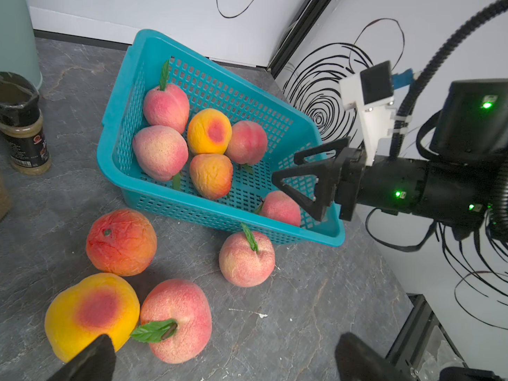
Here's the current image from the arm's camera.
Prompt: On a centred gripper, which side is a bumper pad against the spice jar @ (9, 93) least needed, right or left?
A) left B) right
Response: B) right

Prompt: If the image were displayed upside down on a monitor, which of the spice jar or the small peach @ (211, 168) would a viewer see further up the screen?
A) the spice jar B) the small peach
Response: B) the small peach

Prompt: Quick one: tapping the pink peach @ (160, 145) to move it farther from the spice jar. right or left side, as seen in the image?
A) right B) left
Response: B) left

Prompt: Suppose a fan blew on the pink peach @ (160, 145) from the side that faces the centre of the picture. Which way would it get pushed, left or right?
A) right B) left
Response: B) left

